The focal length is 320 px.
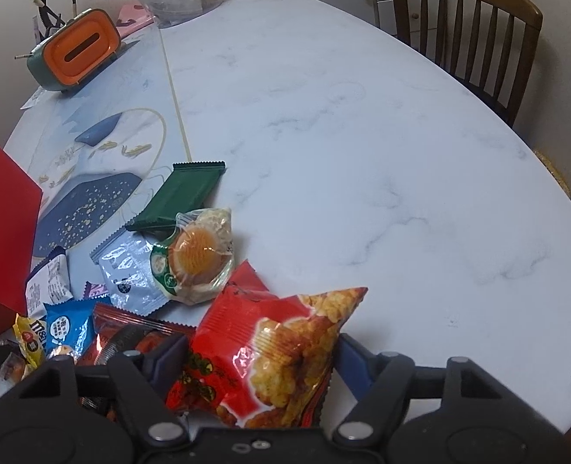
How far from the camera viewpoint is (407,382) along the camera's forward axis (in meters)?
0.075

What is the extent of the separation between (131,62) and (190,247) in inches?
21.86

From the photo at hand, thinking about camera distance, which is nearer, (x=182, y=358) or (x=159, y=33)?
(x=182, y=358)

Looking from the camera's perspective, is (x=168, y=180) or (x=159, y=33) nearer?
(x=168, y=180)

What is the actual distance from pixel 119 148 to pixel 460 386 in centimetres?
39.7

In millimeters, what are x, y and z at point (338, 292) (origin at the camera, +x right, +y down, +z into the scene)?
(23, 26, 138)

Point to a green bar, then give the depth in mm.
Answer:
(182,194), 244 mm

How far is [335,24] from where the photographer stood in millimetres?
415

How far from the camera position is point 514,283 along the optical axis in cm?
16.8

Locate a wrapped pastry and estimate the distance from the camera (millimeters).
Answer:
[195,254], 193 millimeters

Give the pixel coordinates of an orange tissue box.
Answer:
[74, 55]

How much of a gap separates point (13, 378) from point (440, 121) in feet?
1.381

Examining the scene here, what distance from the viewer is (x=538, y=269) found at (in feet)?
0.552

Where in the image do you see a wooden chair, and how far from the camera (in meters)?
(468, 25), 0.660 meters

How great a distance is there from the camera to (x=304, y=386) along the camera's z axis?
0.113m

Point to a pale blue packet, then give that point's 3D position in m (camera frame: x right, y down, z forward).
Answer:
(130, 271), at (-0.111, 0.027, 0.212)

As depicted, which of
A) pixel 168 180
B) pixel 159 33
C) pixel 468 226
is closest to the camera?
pixel 468 226

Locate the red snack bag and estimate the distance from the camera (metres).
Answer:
[269, 350], 0.112 metres

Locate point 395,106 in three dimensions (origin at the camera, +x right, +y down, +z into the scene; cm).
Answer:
(10.5, -12.0, 27.9)

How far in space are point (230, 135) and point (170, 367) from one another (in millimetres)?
243

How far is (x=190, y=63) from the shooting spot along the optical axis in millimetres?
438

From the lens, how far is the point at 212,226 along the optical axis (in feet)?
0.664

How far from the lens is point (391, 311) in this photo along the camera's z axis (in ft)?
0.587
